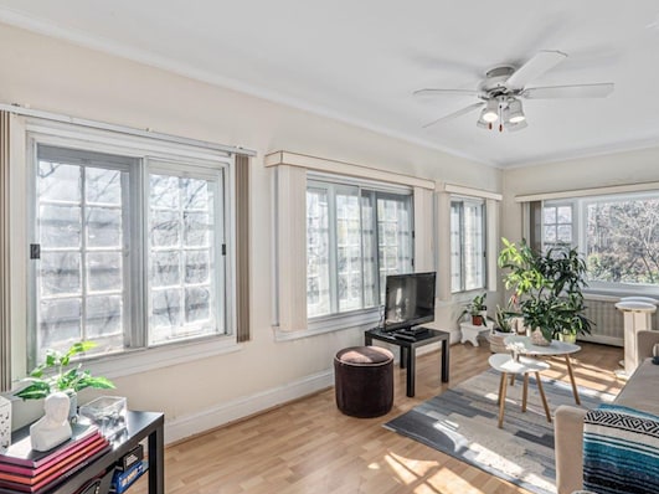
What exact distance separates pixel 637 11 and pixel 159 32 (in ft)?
8.41

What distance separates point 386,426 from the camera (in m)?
2.80

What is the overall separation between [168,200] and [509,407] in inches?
119

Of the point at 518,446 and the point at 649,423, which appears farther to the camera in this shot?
the point at 518,446

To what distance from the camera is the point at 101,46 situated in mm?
2313

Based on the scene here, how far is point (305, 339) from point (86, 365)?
1.63 metres

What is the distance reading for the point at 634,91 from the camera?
294 centimetres

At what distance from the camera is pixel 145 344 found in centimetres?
254

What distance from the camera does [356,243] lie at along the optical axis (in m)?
3.90

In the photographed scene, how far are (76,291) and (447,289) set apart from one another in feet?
12.0

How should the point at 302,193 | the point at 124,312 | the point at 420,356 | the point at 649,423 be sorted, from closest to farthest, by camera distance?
1. the point at 649,423
2. the point at 124,312
3. the point at 302,193
4. the point at 420,356

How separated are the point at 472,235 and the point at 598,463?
170 inches

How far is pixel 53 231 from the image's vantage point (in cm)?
226

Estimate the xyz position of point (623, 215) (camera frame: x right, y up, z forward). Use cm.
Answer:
(383, 41, 484)

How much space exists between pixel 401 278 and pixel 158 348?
217cm

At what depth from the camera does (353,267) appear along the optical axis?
3.87m

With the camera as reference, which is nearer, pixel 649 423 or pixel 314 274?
pixel 649 423

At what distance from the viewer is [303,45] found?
7.71 feet

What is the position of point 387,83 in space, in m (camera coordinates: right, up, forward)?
(0.44, 1.23, 2.89)

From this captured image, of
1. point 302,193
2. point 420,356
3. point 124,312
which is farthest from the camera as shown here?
point 420,356

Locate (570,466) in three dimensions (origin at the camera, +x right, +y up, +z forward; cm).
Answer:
(104, -95, 163)

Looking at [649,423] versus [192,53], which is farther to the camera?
[192,53]

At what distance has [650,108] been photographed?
10.9 feet
